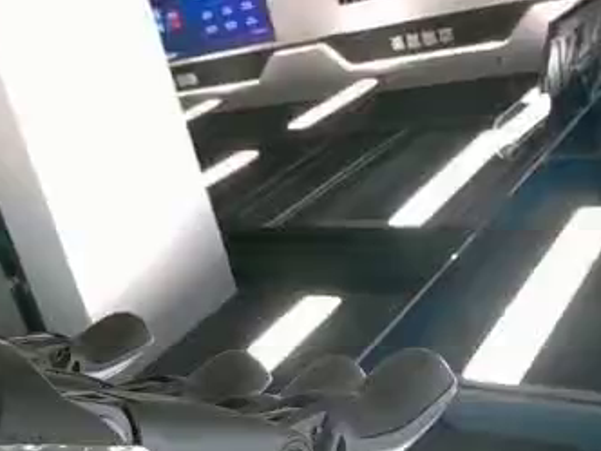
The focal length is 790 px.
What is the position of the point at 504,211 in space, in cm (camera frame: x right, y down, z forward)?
(92.0, -7.1, 364.5)

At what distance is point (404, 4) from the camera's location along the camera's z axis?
21.435 ft

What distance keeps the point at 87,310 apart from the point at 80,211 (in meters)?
0.431

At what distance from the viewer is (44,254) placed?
3.338 meters

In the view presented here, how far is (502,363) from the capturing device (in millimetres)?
2662

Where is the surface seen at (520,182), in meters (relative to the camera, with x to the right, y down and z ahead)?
(1.035, -0.211, 3.790)

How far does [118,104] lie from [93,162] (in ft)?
0.934

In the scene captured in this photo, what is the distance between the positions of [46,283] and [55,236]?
0.968 feet

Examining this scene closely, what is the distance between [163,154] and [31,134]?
2.134 ft

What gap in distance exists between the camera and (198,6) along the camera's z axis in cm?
694.6

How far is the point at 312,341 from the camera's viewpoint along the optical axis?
328.6 centimetres

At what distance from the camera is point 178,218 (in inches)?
142.96

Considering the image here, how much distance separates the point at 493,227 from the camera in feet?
11.697

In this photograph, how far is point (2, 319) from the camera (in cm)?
370.4

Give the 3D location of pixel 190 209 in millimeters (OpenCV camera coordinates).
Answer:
(-522, -80, 3683)

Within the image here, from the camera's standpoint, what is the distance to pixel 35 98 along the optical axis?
311.0 centimetres
